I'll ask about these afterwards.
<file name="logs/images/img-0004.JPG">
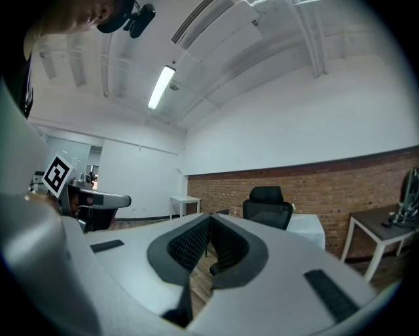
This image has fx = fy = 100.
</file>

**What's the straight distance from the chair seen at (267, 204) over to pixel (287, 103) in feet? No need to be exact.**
~5 ft

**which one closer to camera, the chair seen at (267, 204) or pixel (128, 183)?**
The chair seen at (267, 204)

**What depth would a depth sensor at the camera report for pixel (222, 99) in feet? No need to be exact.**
~7 ft

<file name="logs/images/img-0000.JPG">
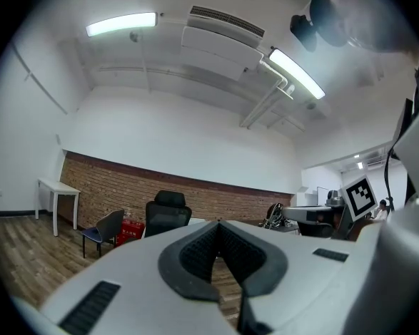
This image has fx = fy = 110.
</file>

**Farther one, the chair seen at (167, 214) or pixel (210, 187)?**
Pixel (210, 187)

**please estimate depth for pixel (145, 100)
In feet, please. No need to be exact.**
~6 ft

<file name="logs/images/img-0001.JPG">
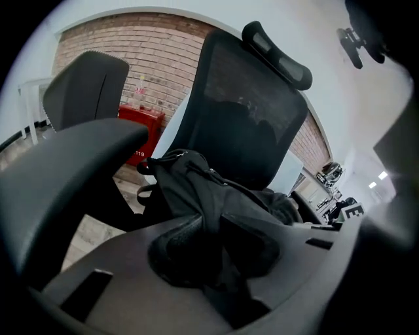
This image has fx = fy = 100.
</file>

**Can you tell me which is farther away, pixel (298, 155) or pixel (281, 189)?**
Pixel (298, 155)

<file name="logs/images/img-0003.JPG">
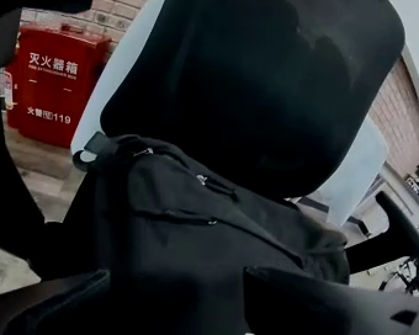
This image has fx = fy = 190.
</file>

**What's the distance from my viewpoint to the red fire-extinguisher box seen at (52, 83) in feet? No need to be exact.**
~2 ft

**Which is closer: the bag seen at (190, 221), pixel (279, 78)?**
The bag seen at (190, 221)

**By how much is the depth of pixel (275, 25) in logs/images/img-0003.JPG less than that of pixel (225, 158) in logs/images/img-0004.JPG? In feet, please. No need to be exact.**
6 ft

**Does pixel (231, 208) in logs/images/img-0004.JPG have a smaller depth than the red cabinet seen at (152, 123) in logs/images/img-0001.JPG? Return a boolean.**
False

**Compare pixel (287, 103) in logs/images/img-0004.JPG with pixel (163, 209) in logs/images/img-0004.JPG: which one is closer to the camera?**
Pixel (287, 103) in logs/images/img-0004.JPG

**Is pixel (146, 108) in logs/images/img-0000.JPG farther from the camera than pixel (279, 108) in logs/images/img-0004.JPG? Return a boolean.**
True

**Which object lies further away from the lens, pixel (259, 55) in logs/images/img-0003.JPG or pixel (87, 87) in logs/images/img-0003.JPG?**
Pixel (87, 87) in logs/images/img-0003.JPG

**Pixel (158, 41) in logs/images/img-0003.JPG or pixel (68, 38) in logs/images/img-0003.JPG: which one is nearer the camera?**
Pixel (158, 41) in logs/images/img-0003.JPG

